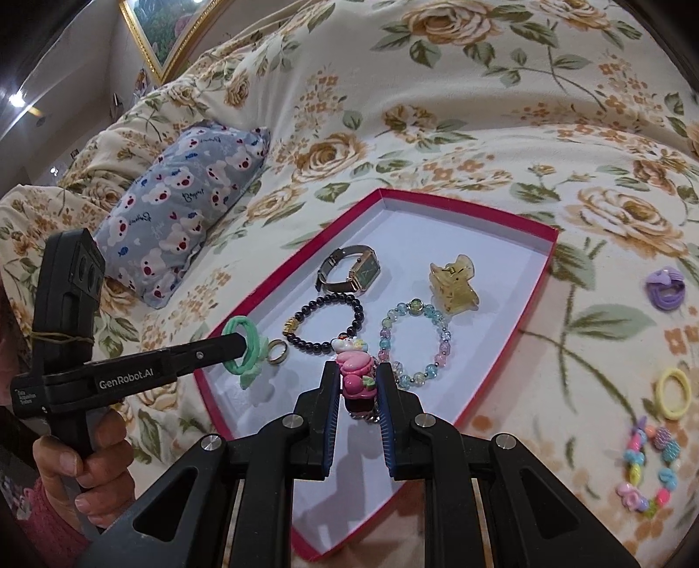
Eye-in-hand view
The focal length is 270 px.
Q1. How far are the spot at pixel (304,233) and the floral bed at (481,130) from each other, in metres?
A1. Roughly 0.354 m

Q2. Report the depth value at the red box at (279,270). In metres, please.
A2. Roughly 0.263 m

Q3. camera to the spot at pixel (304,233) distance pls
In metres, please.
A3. Roughly 0.353 m

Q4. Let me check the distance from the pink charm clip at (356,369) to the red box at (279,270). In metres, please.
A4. Roughly 0.174 m

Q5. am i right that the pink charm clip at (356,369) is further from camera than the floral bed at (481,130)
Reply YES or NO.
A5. NO

